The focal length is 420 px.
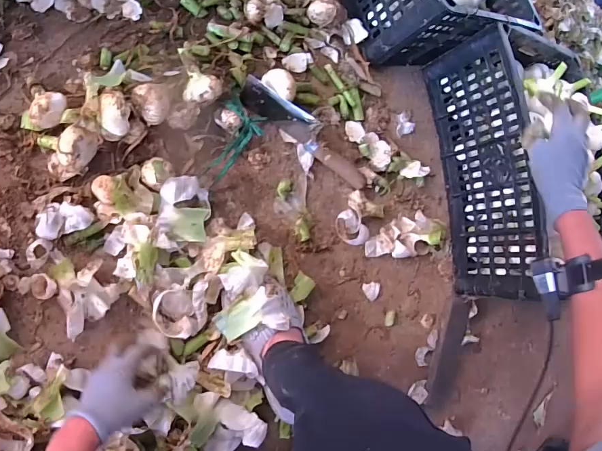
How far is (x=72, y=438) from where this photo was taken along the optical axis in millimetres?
310

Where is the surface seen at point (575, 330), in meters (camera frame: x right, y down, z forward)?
(0.309, 0.097, 0.369)

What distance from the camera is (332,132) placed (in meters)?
0.647

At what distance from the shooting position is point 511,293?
23.37 inches

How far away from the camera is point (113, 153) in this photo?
499mm

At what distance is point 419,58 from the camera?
0.683m

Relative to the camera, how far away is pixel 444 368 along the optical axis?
2.259 feet

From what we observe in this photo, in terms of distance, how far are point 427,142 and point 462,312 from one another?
298mm

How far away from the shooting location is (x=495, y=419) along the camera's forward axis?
2.405ft

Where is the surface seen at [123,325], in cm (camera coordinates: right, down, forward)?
(-23.1, 13.1, 50.1)

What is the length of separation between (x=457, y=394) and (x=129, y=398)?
1.981 ft

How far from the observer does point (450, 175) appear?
27.93 inches

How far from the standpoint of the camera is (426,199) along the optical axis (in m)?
0.715

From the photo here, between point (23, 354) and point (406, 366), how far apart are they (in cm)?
60.0

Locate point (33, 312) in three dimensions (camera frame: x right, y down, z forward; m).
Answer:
(-0.339, 0.110, 0.446)
